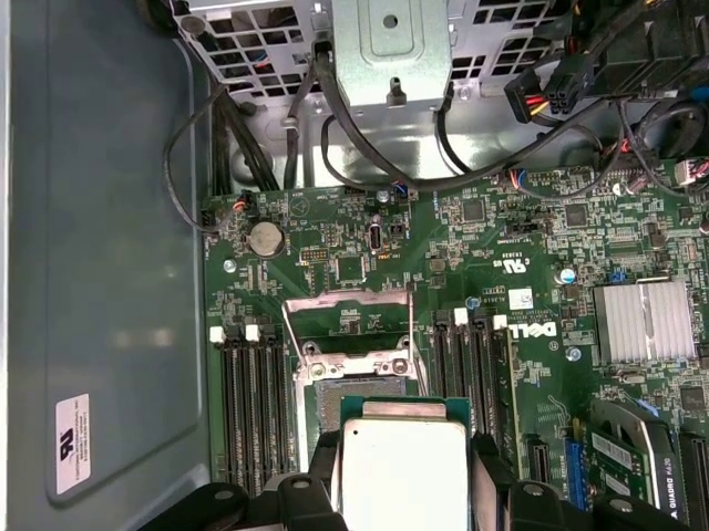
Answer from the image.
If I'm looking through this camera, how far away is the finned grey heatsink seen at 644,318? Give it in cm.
Around 23.4 centimetres.

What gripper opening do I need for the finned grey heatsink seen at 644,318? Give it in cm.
Around 4.6 centimetres.

